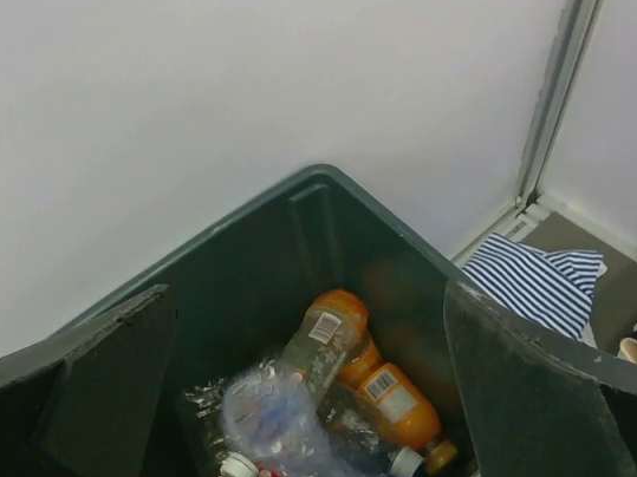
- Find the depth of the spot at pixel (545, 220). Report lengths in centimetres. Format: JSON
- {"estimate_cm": 77.0}
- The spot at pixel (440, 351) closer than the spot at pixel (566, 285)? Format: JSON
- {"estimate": true}
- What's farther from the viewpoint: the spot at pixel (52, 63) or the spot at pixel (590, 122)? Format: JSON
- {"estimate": "spot at pixel (590, 122)"}
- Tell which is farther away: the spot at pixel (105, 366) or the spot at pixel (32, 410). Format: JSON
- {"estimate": "spot at pixel (105, 366)"}
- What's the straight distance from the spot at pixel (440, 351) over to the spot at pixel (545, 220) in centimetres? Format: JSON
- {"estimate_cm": 46.1}
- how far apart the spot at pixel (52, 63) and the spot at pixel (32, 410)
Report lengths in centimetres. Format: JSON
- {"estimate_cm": 23.2}
